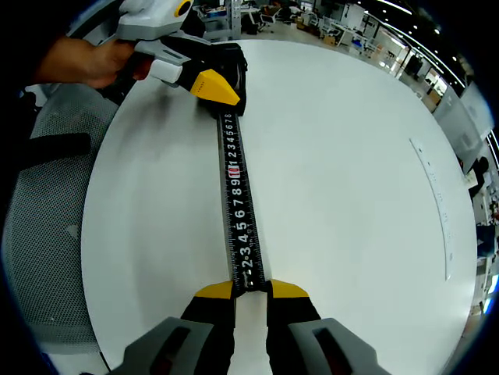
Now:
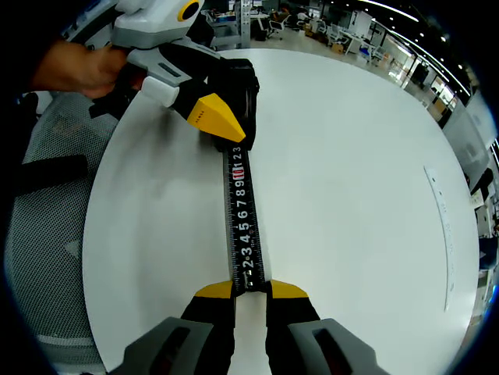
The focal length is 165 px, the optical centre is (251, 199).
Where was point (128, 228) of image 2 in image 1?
[125, 196]
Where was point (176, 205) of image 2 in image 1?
[172, 169]
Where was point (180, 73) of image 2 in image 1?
[181, 56]
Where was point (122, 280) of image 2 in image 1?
[116, 248]
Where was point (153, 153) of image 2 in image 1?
[151, 129]
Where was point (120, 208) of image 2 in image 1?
[119, 179]
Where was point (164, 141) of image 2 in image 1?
[161, 118]
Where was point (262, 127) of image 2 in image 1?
[251, 103]
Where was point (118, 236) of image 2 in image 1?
[116, 204]
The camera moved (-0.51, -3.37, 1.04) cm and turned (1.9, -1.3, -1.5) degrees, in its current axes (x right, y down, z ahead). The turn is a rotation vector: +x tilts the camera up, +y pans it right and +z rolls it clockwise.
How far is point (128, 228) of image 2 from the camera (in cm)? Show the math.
In image 1: (125, 196)
Lens distortion: too large to triangulate
Depth ≈ 14.0 cm
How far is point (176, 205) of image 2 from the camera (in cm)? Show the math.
In image 1: (172, 169)
Lens distortion: too large to triangulate
Depth ≈ 15.1 cm
